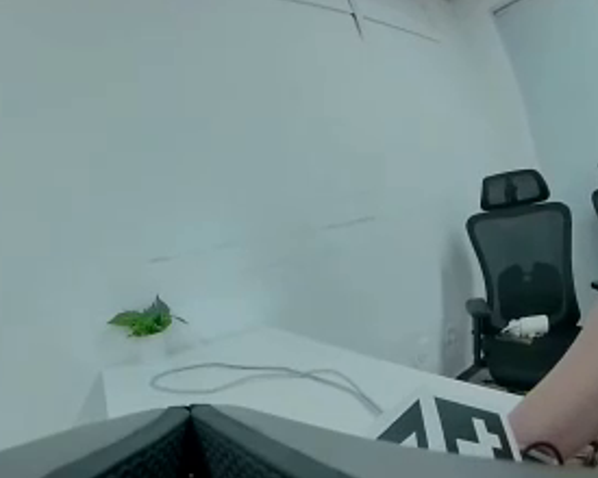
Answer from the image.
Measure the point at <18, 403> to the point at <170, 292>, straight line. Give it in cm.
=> 60.8 cm
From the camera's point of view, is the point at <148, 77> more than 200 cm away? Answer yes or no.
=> No
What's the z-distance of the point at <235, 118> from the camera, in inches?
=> 46.9 in
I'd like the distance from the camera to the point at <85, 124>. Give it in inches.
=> 33.8 in
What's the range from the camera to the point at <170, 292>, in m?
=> 0.992 m
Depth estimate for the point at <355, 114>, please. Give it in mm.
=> 1594 mm
